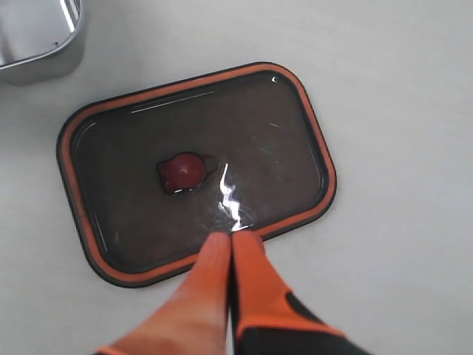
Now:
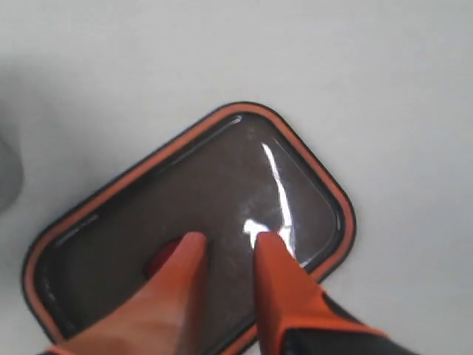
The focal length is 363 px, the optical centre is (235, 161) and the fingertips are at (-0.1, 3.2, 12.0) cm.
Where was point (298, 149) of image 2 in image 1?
[310, 118]
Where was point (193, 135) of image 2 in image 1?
[225, 77]
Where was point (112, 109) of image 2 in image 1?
[170, 32]
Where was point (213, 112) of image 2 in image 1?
[251, 64]
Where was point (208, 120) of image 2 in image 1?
[244, 69]
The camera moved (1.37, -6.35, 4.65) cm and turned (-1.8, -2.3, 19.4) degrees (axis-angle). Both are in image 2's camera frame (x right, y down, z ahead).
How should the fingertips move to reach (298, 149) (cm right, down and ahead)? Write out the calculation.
In image 1: (310, 118)
Lens distortion: small
Corrected for the turn = (310, 118) rotated by (1.8, 2.3, -19.4) degrees = (305, 81)
Disparity in y = 81 - 149 = -68 px
Pixels from centre = 81 - 161 = -80 px
Depth = (focal length × move down - pixels from centre × move ahead) / disparity = (363 × (-6.35) - (-80) × 4.65) / (-68) = (-2305.05 - (-372)) / (-68) = -1933.05 / (-68) = 28.4 cm
Right of the camera = (x - centre x) × depth / focal length = (298 - 235) × 28.4 / 363 = 4.9 cm
Down from the camera = (y - centre y) × depth / focal length = (149 - 161) × 28.4 / 363 = -0.9 cm
Offset = (right, down, depth) - fingertips = (4.9, -0.9, 28.4) - (-0.1, 3.2, 12.0) = (5.0, -4.1, 16.4) cm
Between the fingers? no
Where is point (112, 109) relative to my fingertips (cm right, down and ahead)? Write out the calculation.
In image 1: (170, 32)
Lens distortion: small
Corrected for the turn = (170, 32) rotated by (1.8, 2.3, -19.4) degrees = (143, 47)
Disparity in y = 47 - 109 = -62 px
Pixels from centre = 47 - 161 = -114 px
Depth = (focal length × move down - pixels from centre × move ahead) / disparity = (363 × (-6.35) - (-114) × 4.65) / (-62) = (-2305.05 - (-530.1)) / (-62) = -1774.95 / (-62) = 28.6 cm
Right of the camera = (x - centre x) × depth / focal length = (112 - 235) × 28.6 / 363 = -9.7 cm
Down from the camera = (y - centre y) × depth / focal length = (109 - 161) × 28.6 / 363 = -4.1 cm
Offset = (right, down, depth) - fingertips = (-9.7, -4.1, 28.6) - (-0.1, 3.2, 12.0) = (-9.6, -7.3, 16.6) cm
Between the fingers? no
